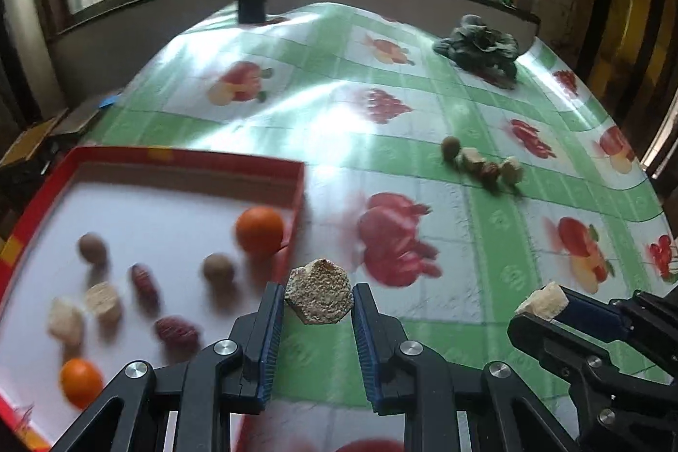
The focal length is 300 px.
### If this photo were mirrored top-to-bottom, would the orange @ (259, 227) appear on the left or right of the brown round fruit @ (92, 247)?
Right.

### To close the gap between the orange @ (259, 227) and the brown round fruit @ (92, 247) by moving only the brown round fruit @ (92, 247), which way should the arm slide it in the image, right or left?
Right.

